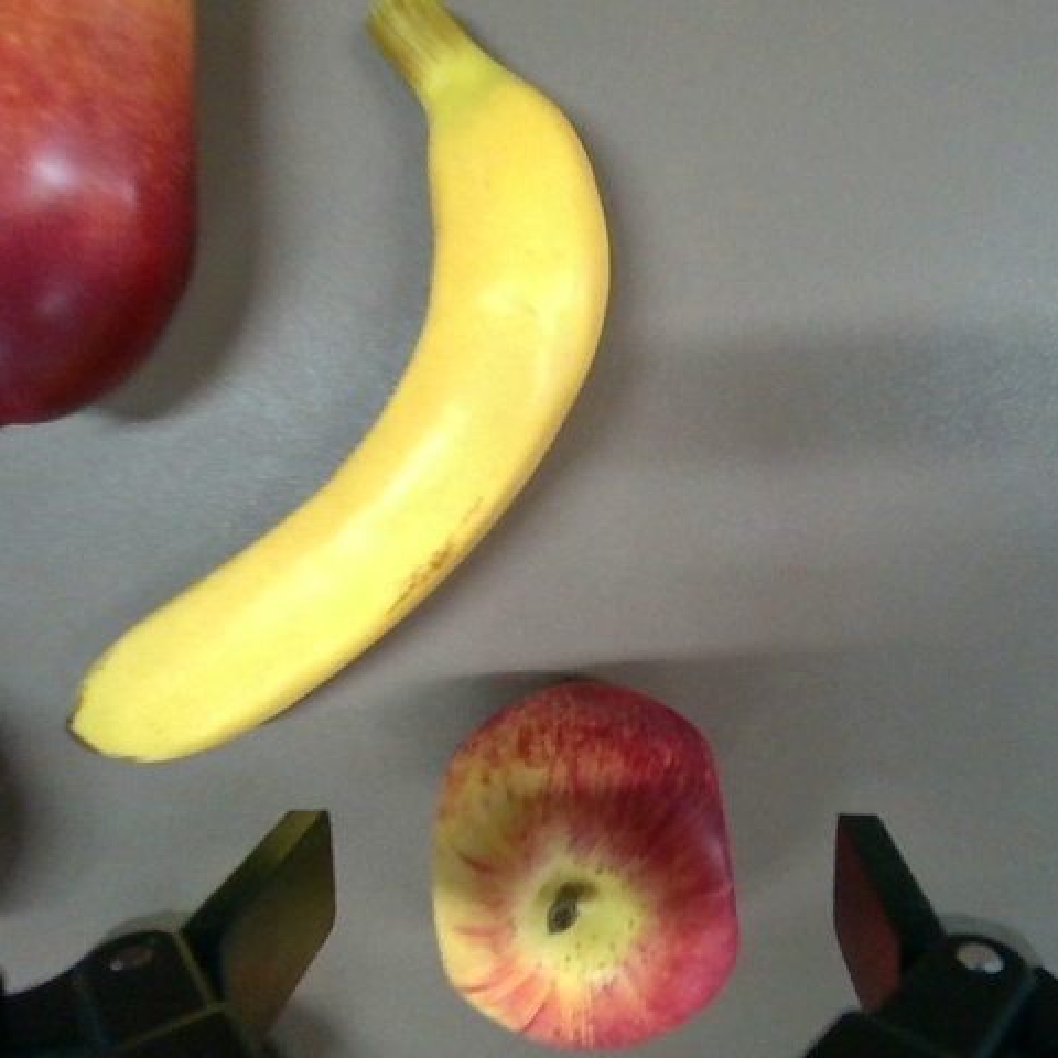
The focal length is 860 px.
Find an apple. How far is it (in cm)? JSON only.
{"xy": [587, 865], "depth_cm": 16.5}
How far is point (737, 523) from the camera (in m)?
0.22
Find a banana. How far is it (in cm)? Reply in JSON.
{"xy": [400, 463], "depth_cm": 17.8}
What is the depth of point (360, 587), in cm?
18.3
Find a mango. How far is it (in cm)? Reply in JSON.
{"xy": [49, 199], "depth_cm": 15.9}
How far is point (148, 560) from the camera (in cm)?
22.0
